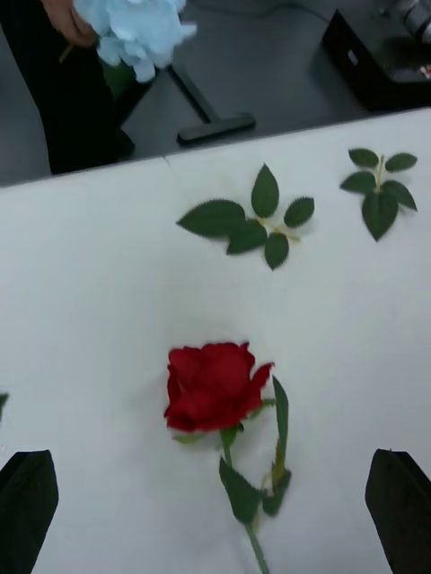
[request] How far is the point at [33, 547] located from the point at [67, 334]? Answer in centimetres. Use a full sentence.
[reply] The vector from the point at [33, 547] to the point at [67, 334] has a length of 23.5 centimetres.
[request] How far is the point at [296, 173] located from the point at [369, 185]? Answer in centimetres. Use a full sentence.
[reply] The vector from the point at [296, 173] to the point at [369, 185] has a length of 10.9 centimetres.
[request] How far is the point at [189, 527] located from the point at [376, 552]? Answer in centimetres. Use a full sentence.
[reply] The vector from the point at [189, 527] to the point at [376, 552] has a length of 16.5 centimetres.
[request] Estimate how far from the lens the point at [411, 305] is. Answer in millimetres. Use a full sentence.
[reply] From where the picture was taken, the point at [411, 305] is about 422 millimetres away.
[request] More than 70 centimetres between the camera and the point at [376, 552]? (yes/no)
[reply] no
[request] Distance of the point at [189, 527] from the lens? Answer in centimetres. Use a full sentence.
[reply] Relative to the camera, the point at [189, 527] sits at a depth of 27.1 centimetres.
